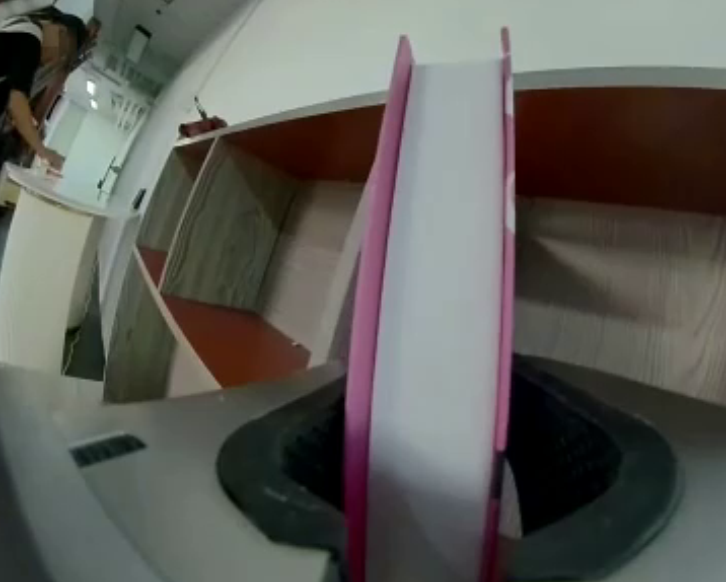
Between the point at (276, 254) and the point at (658, 88), which is at greater depth?
Options: the point at (658, 88) | the point at (276, 254)
the point at (276, 254)
Of the point at (712, 122) and the point at (266, 335), which is a longer way from the camera?
Options: the point at (266, 335) | the point at (712, 122)
the point at (266, 335)
I'd like the distance from the camera to the point at (672, 144).
Options: 0.045 metres | 0.086 metres
0.086 metres
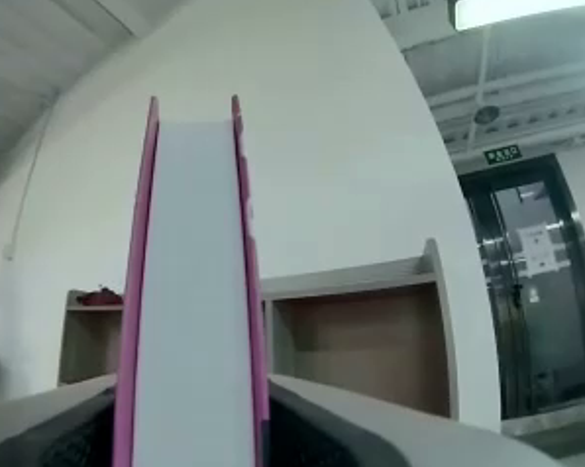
Between the point at (273, 346) and the point at (319, 144), which is at greater depth?
Options: the point at (319, 144) | the point at (273, 346)
the point at (319, 144)
Of the point at (77, 138) and the point at (350, 183), which is a longer way from the camera?
Options: the point at (77, 138) | the point at (350, 183)
the point at (77, 138)
I'd like the distance from the camera to the point at (65, 354).
Options: 1.151 metres | 2.132 metres | 3.948 metres | 0.622 metres
0.622 metres
